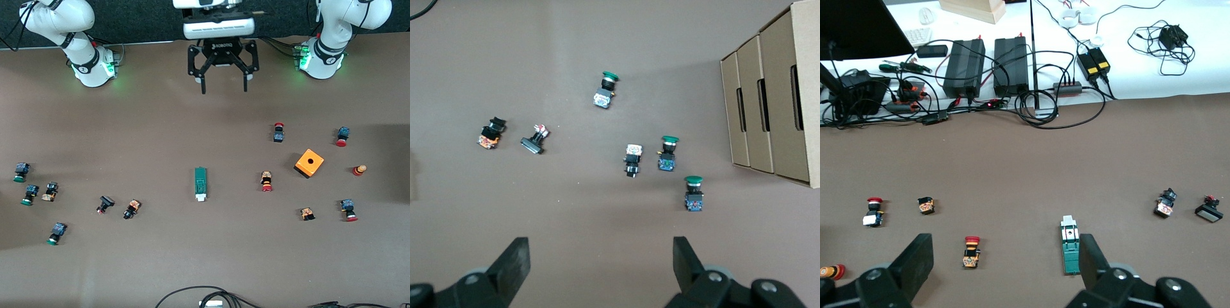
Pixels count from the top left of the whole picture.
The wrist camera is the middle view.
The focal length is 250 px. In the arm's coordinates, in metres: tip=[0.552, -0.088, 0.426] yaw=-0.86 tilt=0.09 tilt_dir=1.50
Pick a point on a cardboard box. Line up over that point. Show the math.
Cardboard box: at (775, 96)
Spot straight below the gripper: (622, 171)
Error right in the image ≈ 0.246 m
Error up in the image ≈ 0.137 m
Image right, in the arm's axes = (cos(yaw), sin(yaw)) = (cos(-0.86), sin(-0.86)) = (0.652, -0.758)
Image up, in the arm's axes = (-sin(yaw), cos(yaw)) = (0.758, 0.652)
Move = error right * image right + error up * image up = 0.246 * (0.652, -0.758) + 0.137 * (0.758, 0.652) = (0.264, -0.097) m
Goal = tip + move = (0.552, -0.088) + (0.264, -0.097) = (0.816, -0.185) m
Distance to move = sqrt(0.264^2 + (-0.097)^2) = 0.281 m
Lined up before moving (within 0.02 m)? 0.281 >= 0.02, so no
